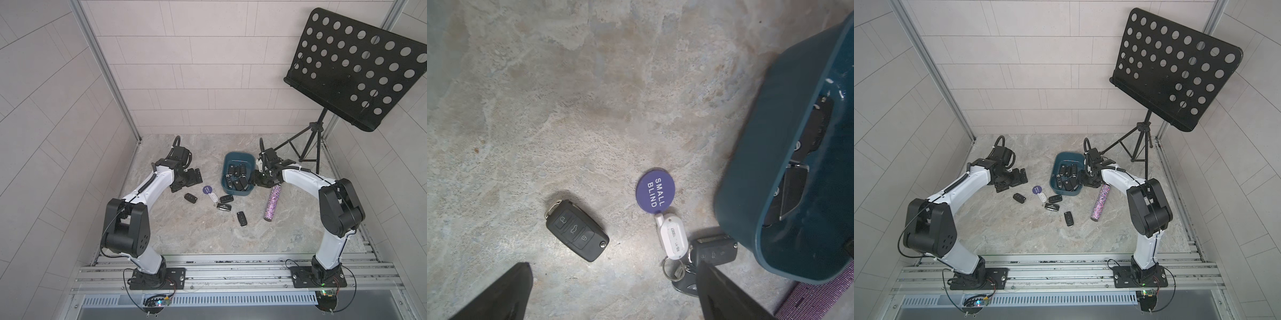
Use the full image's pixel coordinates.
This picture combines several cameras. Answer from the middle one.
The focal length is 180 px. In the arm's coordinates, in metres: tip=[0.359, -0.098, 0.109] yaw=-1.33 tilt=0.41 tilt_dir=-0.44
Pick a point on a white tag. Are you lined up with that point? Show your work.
White tag: at (673, 238)
Spot straight below the gripper: (590, 204)
Offset right in the image ≈ 0.092 m
Offset up in the image ≈ -0.042 m
Image right, in the arm's axes = (cos(yaw), sin(yaw)) = (cos(-1.33), sin(-1.33)) = (0.238, -0.971)
Image up, in the arm's axes = (-sin(yaw), cos(yaw)) = (0.971, 0.238)
Move = offset right × image right + offset up × image up = 0.092 × (0.238, -0.971) + (-0.042) × (0.971, 0.238) = (-0.019, -0.099) m
New position = tip + move = (0.359, -0.098) + (-0.019, -0.099) = (0.340, -0.197) m
Distance to move = √((-0.019)² + (-0.099)²) = 0.101 m
Lined up (within 0.02 m)? 0.101 ≥ 0.02, so no
